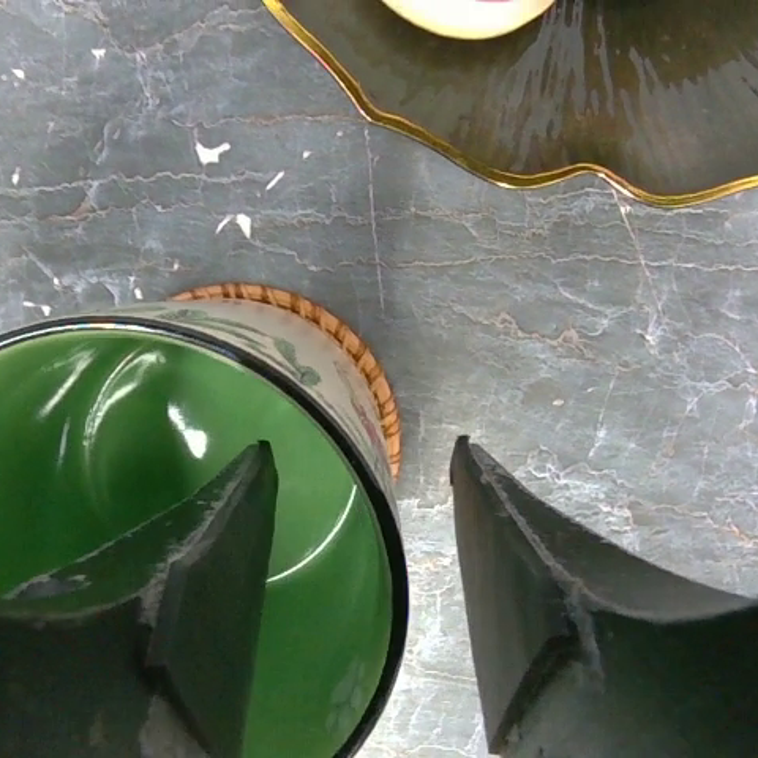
**To center the gripper on the three-tier stand near column 652, row 111, go left or right?**
right

**The three-tier stand near column 652, row 111: still ahead of the fingertips after they advance 40 mm in the direction they face? (Y/N)**
Y

**How far to go forward till I'm level with the green-lined mug near column 100, row 474? [mm] Roughly is fine.**
16 mm

**Does aligning the hand with the green-lined mug near column 100, row 474 involve moving right? (Y/N)**
N

